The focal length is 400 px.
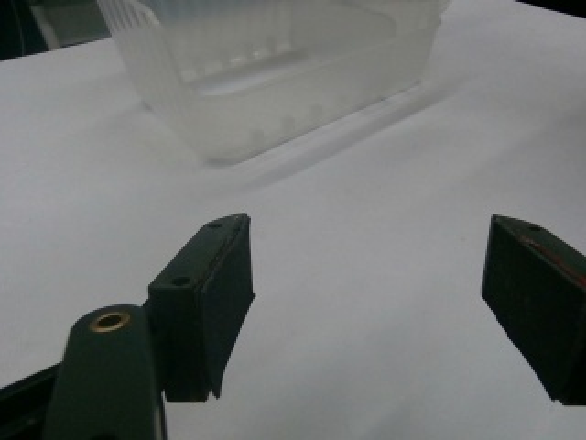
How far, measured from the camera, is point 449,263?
7.99 inches

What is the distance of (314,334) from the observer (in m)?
0.18

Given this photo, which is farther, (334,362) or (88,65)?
(88,65)

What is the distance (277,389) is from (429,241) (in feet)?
0.37

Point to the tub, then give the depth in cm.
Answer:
[279,65], 37.0 cm

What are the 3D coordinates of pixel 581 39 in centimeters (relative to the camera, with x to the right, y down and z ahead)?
(32.7, -20.5, 41.9)

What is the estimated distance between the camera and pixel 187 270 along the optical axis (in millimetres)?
76

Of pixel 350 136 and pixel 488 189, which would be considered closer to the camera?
pixel 488 189

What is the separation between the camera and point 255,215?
233mm

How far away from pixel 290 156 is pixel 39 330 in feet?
0.55

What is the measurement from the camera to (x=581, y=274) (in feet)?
0.22

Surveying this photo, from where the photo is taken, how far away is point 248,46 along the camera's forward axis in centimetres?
36.9

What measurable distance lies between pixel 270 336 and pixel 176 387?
0.350ft

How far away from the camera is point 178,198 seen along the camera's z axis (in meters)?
0.24

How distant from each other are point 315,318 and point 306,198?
8.2 cm

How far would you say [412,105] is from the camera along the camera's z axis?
1.042ft

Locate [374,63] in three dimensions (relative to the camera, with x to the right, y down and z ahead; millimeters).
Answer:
(60, -115, 287)

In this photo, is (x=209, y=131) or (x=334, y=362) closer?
(x=334, y=362)
